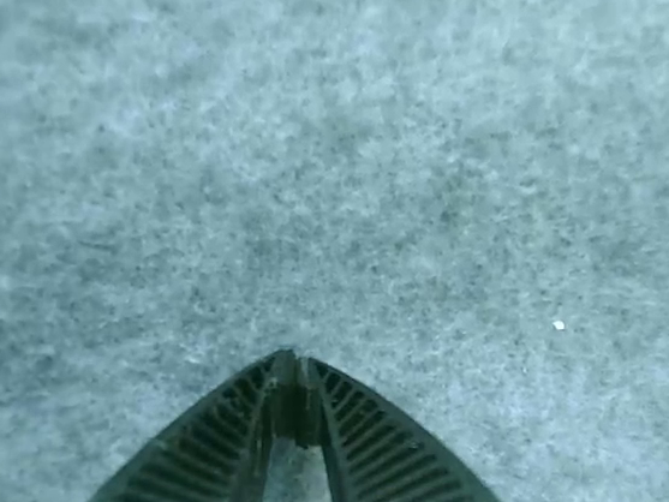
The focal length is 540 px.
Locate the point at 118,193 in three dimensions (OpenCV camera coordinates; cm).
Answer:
(-5.0, -1.3, 12.8)

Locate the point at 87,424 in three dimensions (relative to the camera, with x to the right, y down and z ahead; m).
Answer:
(-0.057, 0.040, 0.126)

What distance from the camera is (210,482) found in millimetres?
90

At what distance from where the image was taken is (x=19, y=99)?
123 mm

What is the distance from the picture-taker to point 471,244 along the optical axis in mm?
126

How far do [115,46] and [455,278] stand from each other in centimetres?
9.3

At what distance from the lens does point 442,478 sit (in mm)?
92

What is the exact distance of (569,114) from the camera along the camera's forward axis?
0.132m

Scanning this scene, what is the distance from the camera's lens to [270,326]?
0.129m

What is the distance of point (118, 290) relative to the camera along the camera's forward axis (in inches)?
5.01

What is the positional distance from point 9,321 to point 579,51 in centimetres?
14.9

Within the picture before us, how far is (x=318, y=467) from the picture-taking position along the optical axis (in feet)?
0.429

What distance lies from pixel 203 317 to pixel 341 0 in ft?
0.264

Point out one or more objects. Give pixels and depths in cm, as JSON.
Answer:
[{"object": "grey carpet", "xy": [423, 149], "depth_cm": 12.9}]

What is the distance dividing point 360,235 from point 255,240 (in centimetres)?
2.5
